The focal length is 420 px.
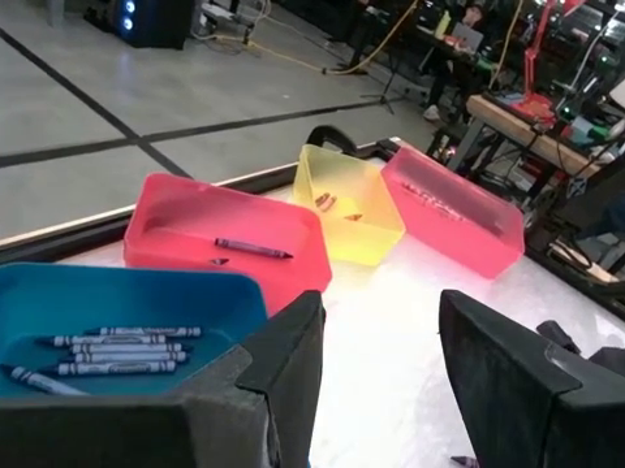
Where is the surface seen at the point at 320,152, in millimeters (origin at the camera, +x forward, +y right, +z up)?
(637, 14, 122)

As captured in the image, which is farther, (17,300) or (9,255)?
(9,255)

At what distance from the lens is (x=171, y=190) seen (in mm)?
448

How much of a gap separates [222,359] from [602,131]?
87.04 inches

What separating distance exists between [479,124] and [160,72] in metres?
1.914

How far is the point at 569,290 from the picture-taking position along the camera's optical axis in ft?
2.345

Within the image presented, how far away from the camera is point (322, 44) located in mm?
4052

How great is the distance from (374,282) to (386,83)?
3.554 m

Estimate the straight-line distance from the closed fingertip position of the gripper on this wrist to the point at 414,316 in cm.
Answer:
43.1

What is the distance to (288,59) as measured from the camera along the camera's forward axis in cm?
372.5

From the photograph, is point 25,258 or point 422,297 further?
point 422,297

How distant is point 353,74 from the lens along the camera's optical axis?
391.1cm

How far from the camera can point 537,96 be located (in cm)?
207.5

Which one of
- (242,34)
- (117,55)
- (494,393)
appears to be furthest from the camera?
(242,34)

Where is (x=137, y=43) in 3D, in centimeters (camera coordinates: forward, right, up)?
(270.6, -108.7, 119.1)

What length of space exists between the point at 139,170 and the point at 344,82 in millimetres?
2578

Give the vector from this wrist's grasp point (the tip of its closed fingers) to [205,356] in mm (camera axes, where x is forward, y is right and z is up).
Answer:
(258, -109, -85)

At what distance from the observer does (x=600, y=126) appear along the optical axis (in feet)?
5.986

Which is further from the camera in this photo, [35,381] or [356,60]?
[356,60]

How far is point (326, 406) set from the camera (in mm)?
378

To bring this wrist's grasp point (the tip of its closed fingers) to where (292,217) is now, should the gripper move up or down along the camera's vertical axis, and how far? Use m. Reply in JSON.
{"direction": "up", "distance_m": 0.039}

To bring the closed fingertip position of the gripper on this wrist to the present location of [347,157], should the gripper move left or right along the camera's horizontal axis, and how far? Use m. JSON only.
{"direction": "right", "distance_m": 0.036}

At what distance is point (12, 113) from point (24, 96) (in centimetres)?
17.8

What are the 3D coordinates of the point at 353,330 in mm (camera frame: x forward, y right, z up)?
(463, 46, -107)

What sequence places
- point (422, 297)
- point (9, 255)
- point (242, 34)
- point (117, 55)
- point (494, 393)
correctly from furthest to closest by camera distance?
1. point (242, 34)
2. point (117, 55)
3. point (422, 297)
4. point (9, 255)
5. point (494, 393)

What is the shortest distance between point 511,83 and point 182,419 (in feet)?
12.517

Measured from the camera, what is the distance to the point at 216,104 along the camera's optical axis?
2.556 m
